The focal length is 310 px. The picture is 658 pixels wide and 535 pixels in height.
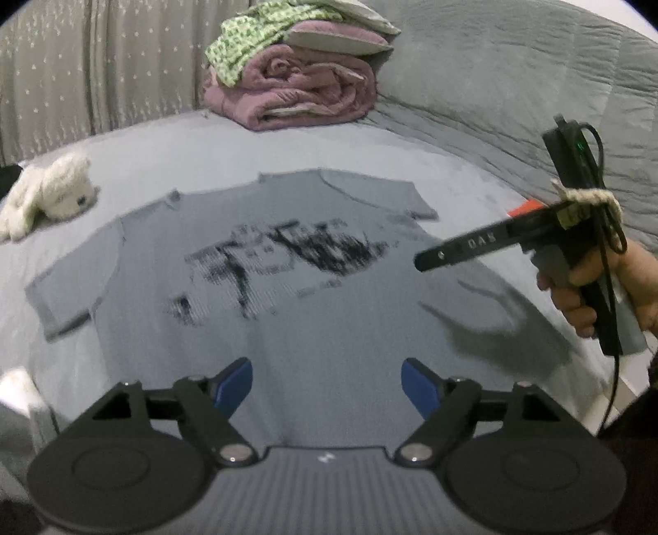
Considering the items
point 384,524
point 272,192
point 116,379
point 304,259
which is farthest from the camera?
point 272,192

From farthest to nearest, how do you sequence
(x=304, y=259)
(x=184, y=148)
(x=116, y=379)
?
(x=184, y=148) > (x=304, y=259) > (x=116, y=379)

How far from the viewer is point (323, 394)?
0.225 meters

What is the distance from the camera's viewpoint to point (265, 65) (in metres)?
0.766

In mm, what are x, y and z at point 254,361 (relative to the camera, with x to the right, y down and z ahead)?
(-58, 58, 241)

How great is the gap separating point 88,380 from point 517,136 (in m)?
0.935

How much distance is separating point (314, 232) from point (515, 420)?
358 mm

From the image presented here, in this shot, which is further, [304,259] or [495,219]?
[495,219]

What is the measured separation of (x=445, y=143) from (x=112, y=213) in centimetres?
85.2

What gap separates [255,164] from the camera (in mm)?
598

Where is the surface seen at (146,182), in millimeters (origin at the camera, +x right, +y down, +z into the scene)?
(-367, -219, 522)

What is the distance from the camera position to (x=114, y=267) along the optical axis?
309 mm

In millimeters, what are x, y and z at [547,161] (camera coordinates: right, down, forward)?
(538, -313, 553)

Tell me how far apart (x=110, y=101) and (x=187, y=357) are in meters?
2.329

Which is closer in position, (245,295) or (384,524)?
(384,524)

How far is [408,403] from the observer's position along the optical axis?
222 millimetres

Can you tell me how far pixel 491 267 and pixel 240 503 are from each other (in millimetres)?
420

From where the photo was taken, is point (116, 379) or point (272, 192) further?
point (272, 192)

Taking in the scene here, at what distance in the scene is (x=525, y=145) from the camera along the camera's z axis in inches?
23.25

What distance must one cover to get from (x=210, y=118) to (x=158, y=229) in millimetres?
905

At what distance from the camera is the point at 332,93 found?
911 millimetres

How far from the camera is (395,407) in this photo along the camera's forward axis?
0.220 meters

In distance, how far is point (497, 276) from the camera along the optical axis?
354mm
